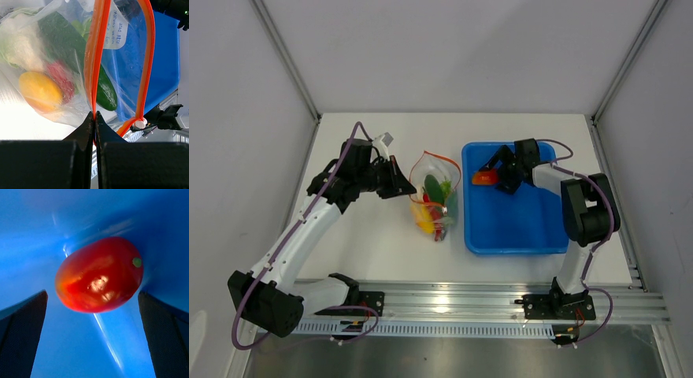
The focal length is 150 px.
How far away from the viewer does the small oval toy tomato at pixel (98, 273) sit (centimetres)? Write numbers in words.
twelve centimetres
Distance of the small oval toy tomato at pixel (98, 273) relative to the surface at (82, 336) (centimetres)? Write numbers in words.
thirteen centimetres
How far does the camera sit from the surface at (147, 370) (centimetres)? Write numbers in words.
twenty-one centimetres
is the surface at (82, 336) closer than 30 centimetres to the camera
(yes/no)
yes
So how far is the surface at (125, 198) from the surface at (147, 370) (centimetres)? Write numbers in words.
twenty-one centimetres
